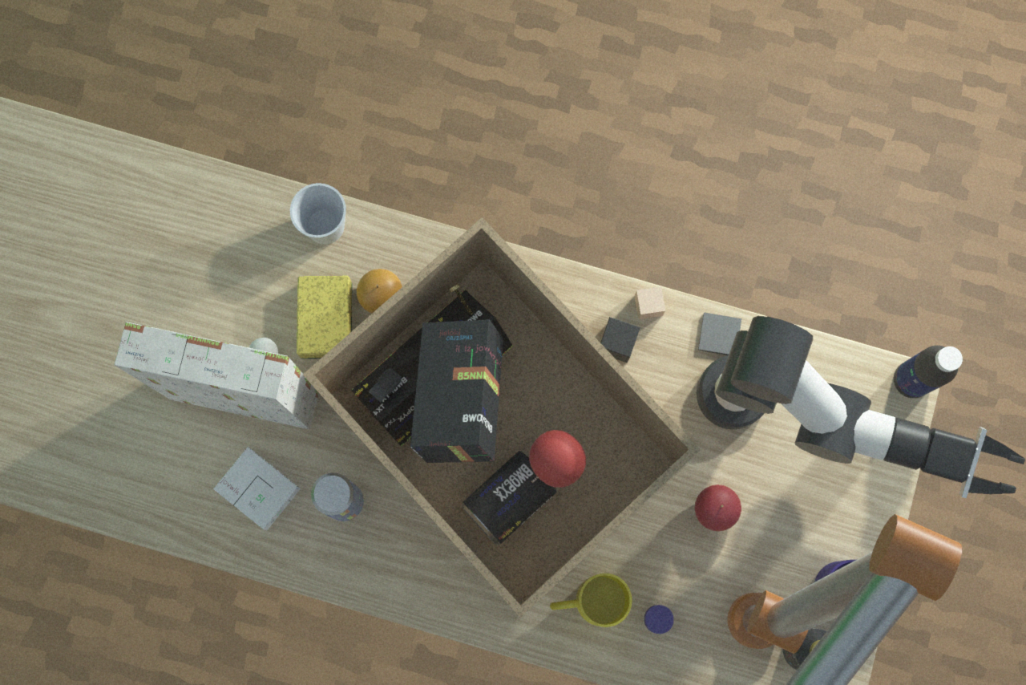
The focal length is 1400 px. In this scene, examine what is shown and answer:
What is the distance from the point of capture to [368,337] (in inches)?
70.47

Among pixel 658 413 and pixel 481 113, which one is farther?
pixel 481 113

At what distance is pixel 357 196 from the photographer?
9.414 ft

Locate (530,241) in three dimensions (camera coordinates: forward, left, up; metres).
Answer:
(2.853, -0.035, 0.205)

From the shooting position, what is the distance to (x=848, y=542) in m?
1.869

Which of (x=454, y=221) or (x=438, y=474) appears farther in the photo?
(x=454, y=221)

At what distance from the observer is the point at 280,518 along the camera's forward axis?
1872mm

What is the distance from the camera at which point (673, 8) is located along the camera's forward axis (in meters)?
2.948

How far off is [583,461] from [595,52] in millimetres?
1388

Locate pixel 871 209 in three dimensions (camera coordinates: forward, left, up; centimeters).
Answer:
(286.8, -73.4, 27.2)

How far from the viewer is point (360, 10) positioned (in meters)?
2.944

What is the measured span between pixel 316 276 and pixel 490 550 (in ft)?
1.436

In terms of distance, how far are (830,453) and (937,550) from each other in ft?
1.831

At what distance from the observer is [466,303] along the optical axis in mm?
1848

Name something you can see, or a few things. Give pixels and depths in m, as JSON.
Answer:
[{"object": "box", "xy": [218, 374], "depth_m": 1.626}, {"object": "bottle", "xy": [927, 370], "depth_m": 1.781}]

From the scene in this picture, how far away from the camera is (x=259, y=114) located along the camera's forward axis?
290.1 cm

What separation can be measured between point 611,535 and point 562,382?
0.216m

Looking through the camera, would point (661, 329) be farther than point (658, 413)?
Yes
